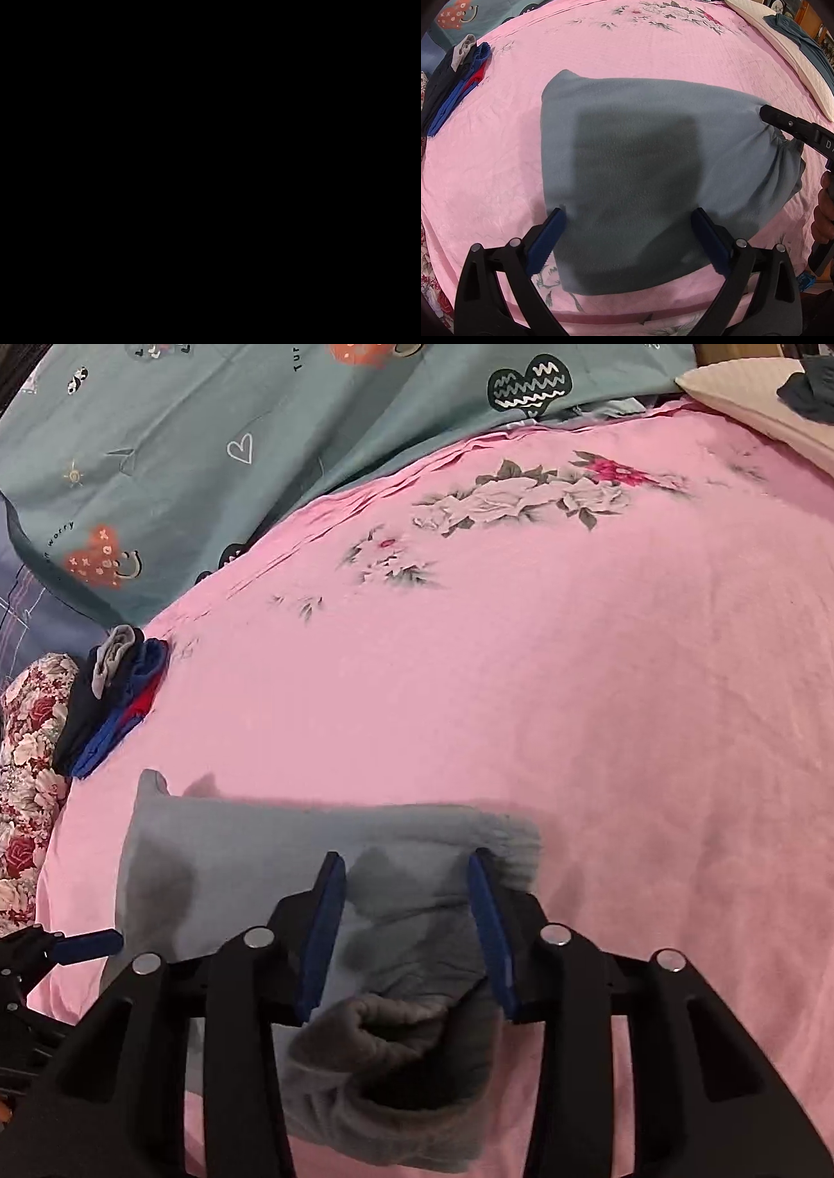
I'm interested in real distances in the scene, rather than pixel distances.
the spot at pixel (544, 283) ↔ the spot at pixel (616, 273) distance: 74mm
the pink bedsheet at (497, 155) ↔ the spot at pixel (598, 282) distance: 172mm
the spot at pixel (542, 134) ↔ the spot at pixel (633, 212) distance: 94mm
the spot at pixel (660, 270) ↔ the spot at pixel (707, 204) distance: 62mm
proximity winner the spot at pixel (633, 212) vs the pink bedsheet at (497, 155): the spot at pixel (633, 212)
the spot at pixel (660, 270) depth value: 102mm
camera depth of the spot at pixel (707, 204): 111mm
